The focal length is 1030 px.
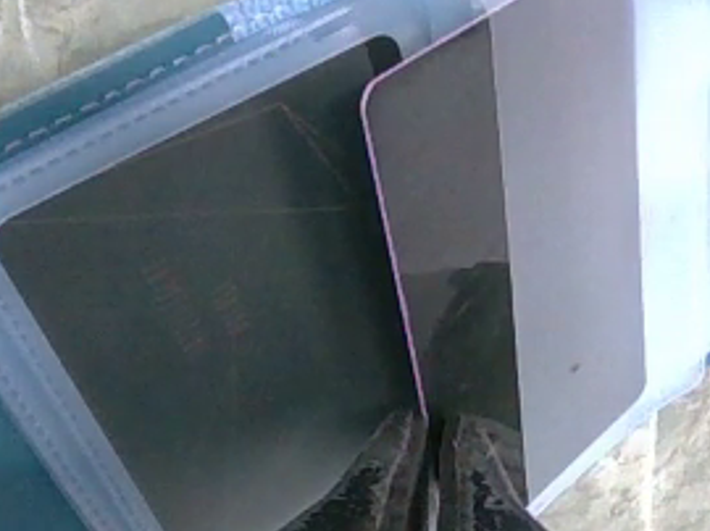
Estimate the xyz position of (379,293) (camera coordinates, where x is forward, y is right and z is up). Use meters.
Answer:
(0.152, 0.004, -0.004)

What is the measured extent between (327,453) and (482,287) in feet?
0.11

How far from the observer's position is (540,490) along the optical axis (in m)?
0.18

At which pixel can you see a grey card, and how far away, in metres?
(548, 206), 0.161 metres

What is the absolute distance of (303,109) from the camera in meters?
0.14

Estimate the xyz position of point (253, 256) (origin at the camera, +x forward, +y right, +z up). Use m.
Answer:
(0.139, -0.013, 0.001)

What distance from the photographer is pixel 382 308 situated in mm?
154

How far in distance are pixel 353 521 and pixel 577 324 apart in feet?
0.27

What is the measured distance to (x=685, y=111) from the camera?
0.17m

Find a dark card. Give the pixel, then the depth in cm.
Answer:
(195, 340), 13.8 cm

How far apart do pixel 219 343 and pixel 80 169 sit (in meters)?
0.03

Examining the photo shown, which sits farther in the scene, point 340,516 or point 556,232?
point 556,232

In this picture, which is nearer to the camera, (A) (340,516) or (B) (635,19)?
(A) (340,516)

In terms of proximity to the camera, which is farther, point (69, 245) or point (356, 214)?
point (356, 214)

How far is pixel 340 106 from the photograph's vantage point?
14.0 centimetres

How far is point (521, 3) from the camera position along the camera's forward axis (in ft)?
0.49

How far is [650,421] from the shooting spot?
0.20 metres

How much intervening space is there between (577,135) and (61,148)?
0.08 meters

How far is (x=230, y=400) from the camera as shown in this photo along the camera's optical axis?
5.64 inches
